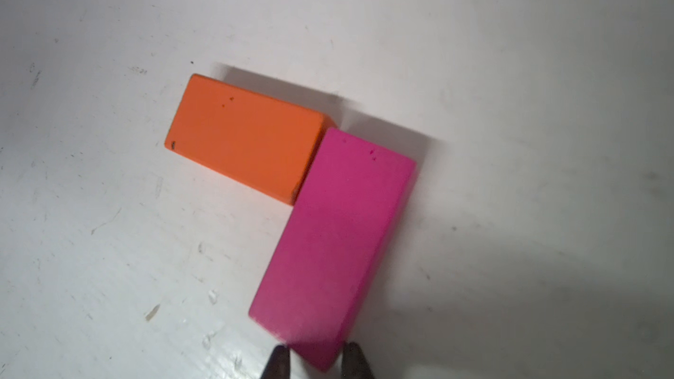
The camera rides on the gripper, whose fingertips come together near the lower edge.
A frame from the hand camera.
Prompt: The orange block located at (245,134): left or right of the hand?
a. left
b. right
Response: a.

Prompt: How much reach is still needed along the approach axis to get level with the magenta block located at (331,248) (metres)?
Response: 0.011m

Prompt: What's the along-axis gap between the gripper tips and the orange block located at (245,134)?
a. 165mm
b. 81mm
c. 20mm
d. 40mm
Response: d.

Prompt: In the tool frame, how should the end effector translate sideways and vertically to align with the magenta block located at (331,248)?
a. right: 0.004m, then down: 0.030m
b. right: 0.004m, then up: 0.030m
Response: b.

